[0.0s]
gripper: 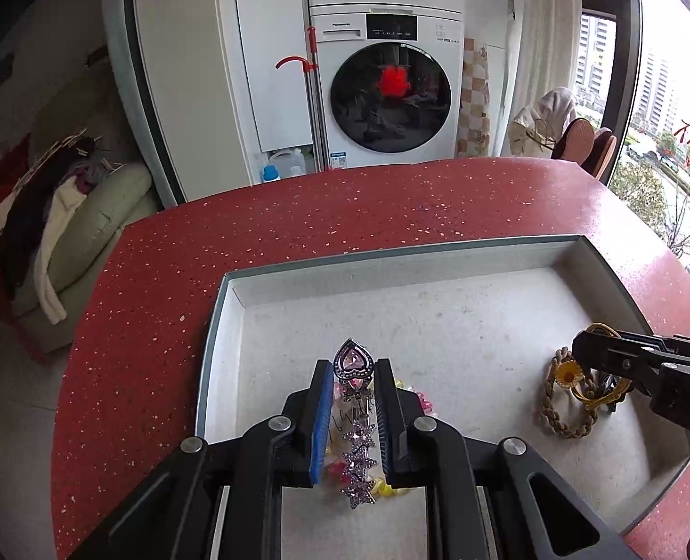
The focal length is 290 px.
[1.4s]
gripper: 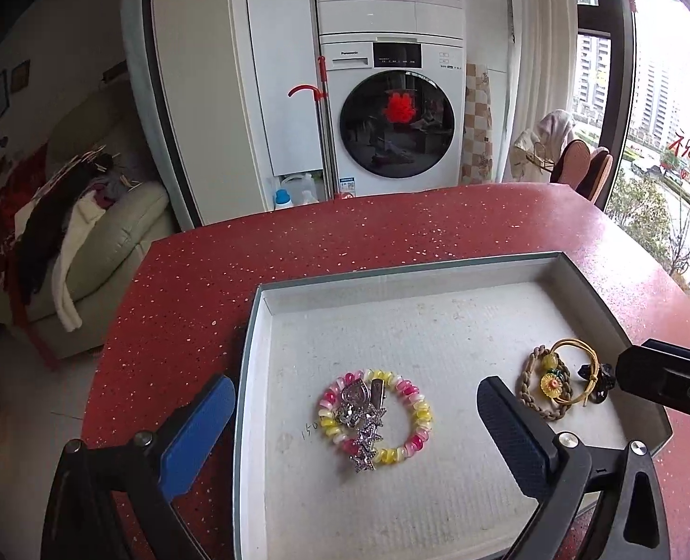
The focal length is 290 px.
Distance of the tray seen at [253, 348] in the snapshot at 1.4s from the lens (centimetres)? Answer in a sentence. That's 19.1 centimeters.
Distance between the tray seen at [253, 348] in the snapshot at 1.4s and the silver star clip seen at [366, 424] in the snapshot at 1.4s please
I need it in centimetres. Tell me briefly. Approximately 9.2 centimeters.
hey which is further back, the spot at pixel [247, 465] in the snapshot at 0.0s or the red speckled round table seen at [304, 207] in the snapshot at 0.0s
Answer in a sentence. The more distant is the red speckled round table seen at [304, 207] in the snapshot at 0.0s.
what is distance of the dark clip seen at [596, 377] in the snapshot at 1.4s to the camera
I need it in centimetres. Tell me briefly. 15.3 centimeters, roughly.
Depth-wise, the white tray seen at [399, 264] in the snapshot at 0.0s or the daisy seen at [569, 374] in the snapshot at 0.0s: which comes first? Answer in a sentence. I'd say the daisy.
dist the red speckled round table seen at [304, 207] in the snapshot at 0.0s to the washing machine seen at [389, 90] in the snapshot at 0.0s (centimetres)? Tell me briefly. 95.2 centimeters
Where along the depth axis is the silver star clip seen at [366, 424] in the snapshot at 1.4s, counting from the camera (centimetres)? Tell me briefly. Estimated at 15.8 centimeters.
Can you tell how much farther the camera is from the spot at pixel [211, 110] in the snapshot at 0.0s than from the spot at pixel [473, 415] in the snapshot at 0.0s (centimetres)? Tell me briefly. About 56.1 centimeters further away.
